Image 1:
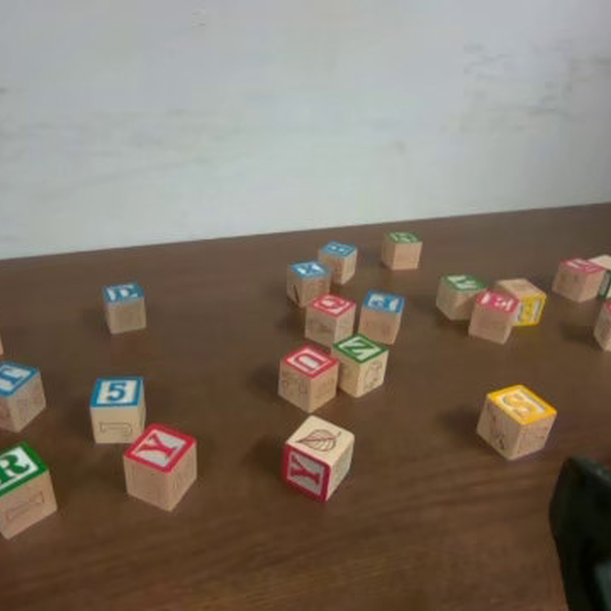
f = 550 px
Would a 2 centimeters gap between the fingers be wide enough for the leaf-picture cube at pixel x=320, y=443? No
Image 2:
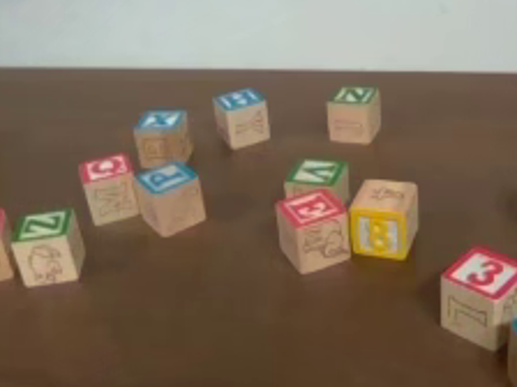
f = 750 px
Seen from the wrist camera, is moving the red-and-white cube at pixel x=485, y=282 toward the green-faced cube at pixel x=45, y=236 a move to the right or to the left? Left
